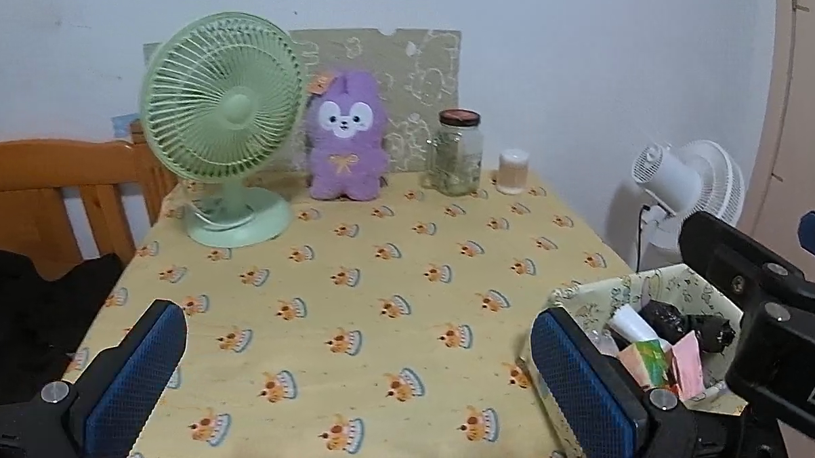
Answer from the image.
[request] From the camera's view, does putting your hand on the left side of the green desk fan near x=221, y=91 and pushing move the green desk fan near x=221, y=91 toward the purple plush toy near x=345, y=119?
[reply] yes
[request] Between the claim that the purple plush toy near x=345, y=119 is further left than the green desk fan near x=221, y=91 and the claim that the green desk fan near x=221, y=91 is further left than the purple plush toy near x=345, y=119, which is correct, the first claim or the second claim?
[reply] the second claim
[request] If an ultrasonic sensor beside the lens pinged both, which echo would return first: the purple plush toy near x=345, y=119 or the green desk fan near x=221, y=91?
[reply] the green desk fan
